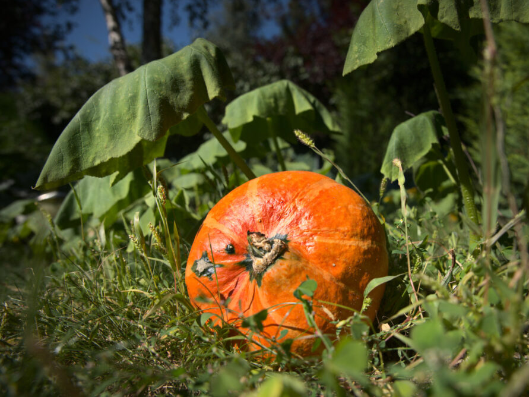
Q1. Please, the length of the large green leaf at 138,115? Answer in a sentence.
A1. I'd put the large green leaf at 138,115 at 29.6 cm.

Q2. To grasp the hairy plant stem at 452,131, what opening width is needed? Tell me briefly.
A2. About 1.4 cm across.

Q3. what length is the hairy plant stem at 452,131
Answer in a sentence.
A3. That's around 33.1 cm.

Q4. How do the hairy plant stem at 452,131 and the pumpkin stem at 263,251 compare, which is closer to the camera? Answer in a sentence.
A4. The pumpkin stem is nearer.

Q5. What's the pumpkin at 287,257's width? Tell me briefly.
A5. About 24.4 cm.

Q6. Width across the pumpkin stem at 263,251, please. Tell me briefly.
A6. 4.2 cm

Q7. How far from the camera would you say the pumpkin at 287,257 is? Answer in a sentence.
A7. The pumpkin at 287,257 sits about 52.3 cm away.

